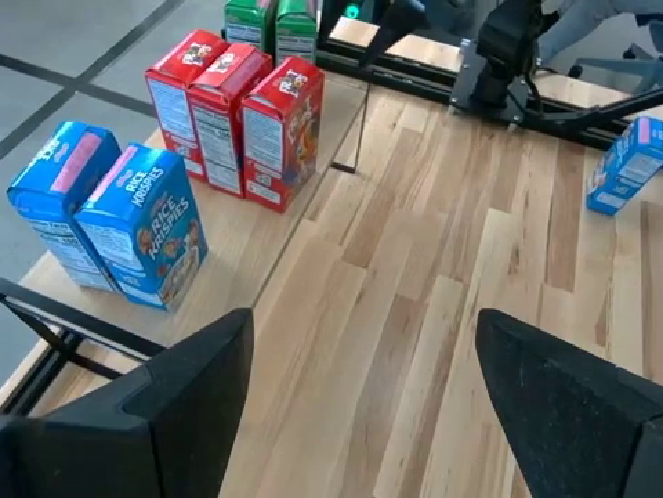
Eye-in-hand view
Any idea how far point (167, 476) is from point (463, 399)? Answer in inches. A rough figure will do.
I get 19 in.
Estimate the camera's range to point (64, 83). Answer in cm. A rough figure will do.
That's 200 cm.
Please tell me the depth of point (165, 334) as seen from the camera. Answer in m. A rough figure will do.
0.37 m or so.
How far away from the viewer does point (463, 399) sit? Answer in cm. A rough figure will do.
That's 50 cm.
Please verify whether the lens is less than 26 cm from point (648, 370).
no
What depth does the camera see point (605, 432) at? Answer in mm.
Around 64 mm.
